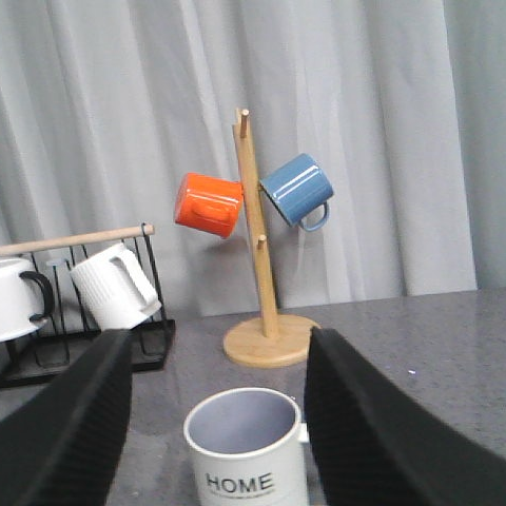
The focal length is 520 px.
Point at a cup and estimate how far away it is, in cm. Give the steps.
Position in the image: (297, 189)
Edges: (279, 211), (327, 179)
Apparent size = √((327 - 279)² + (211 - 179)²) = 58 px
Physical size ≈ 7.0 cm
Depth = focal length · physical size / apparent size = 520 · 7.0 / 58 = 62.8 cm
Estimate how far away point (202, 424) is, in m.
0.397
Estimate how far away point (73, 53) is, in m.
0.743
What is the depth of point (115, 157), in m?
0.772
